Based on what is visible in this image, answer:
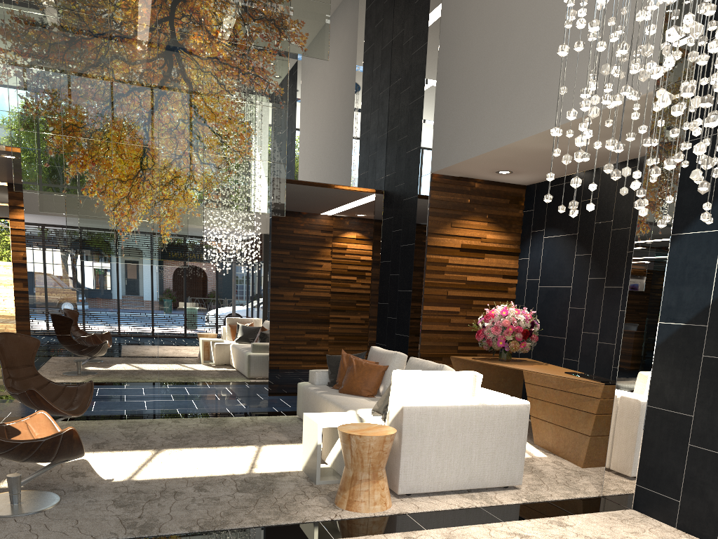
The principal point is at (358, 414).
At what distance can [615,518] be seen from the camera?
402 centimetres

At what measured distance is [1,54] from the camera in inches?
223

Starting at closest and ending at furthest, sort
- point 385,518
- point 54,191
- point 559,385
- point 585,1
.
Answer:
point 585,1
point 385,518
point 559,385
point 54,191

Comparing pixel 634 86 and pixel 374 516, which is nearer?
pixel 374 516

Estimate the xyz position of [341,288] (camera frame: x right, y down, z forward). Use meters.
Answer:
(-0.33, -2.36, 11.25)

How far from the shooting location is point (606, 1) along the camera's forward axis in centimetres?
211

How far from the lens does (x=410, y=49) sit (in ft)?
24.1

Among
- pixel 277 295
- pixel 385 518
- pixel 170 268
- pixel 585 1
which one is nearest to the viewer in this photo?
pixel 585 1

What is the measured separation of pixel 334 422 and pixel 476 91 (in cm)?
385

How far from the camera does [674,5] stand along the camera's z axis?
383 cm

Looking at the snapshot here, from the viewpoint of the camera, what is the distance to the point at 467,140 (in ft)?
20.2

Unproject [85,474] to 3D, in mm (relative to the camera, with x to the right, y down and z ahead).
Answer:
(-1986, 435, 4397)

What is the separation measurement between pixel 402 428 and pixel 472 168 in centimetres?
383

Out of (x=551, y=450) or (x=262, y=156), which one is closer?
(x=551, y=450)

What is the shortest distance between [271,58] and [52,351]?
4.13 meters

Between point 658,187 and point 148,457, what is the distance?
422 centimetres

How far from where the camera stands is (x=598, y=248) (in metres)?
6.26

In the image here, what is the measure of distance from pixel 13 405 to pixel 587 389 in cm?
605

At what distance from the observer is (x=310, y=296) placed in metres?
11.1

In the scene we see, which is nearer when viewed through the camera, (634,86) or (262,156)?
(634,86)

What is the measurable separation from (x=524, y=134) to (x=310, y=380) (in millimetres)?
3115

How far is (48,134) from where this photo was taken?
19.4 ft

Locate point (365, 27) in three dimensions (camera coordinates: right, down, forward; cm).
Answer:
(8, -492, 767)
